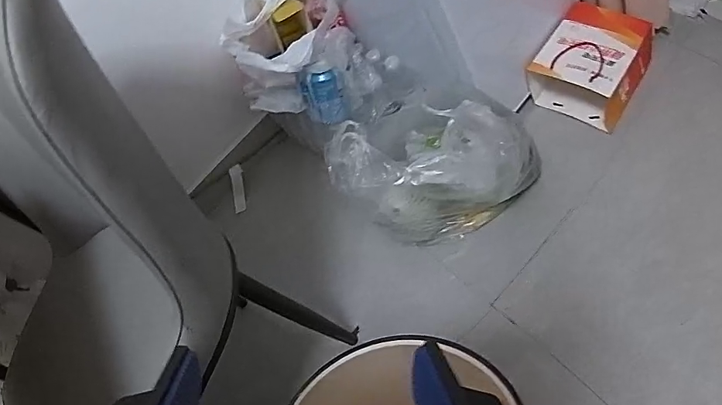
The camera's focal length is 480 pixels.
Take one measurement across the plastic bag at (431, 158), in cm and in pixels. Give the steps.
True size ~ 27.5 cm
Edge pixels: (410, 101), (459, 234)
Size in the image = sqrt((459 - 410)**2 + (234 - 101)**2) = 142 px
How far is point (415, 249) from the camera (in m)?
0.946
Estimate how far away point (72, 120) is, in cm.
38.6
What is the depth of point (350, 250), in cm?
103.1
